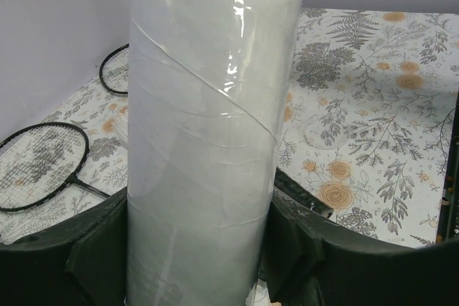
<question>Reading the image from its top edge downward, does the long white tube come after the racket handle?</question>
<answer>no</answer>
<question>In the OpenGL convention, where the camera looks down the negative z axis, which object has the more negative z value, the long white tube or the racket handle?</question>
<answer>the racket handle</answer>
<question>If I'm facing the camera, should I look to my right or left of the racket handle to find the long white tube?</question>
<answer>left</answer>
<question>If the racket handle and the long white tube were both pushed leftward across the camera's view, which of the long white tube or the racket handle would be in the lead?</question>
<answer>the racket handle</answer>
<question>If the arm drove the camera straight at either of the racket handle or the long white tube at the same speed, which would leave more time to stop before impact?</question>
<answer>the racket handle</answer>
